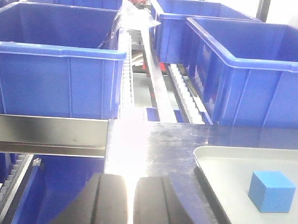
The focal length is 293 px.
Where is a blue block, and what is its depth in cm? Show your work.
Pixel: (271, 189)
Endpoints: (271, 212), (272, 171)
Size in pixels = √((272 − 271)² + (212 − 171)²) = 41 px
Physical size ≈ 4.8 cm
Depth = focal length × physical size / size in pixels = 293 × 4.8 / 41 = 34.3 cm
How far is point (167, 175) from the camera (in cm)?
41.0
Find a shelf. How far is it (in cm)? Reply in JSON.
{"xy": [25, 133], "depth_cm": 61.4}
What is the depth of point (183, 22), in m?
0.930
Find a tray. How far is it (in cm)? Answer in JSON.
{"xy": [224, 162], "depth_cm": 45.4}
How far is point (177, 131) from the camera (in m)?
0.543
